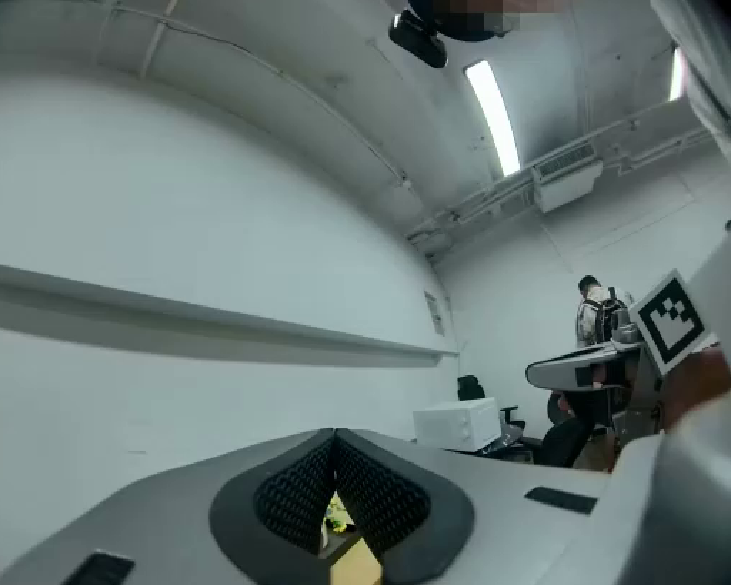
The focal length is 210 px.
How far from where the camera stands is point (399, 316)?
5.975ft

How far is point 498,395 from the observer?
2521 millimetres

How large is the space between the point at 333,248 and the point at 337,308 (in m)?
0.47

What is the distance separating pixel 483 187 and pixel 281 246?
272.4cm

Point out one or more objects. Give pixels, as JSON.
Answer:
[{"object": "flower", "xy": [337, 524]}]

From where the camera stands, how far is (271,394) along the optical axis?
0.83 metres

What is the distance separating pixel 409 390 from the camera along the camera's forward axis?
1.77m

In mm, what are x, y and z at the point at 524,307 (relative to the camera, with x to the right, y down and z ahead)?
(2204, 151, 2683)

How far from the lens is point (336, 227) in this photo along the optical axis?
5.377ft

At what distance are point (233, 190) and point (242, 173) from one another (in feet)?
0.64

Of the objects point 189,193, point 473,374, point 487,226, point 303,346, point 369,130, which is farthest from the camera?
point 487,226

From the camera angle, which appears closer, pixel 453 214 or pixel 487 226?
pixel 453 214

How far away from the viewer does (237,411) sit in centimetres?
67.4

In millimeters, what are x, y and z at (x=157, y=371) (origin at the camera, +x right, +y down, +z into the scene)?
(-715, 258, 507)

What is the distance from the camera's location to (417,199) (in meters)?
2.59

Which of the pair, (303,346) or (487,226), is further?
(487,226)

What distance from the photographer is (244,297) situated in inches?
30.16

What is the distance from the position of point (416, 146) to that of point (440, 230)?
1.28 m
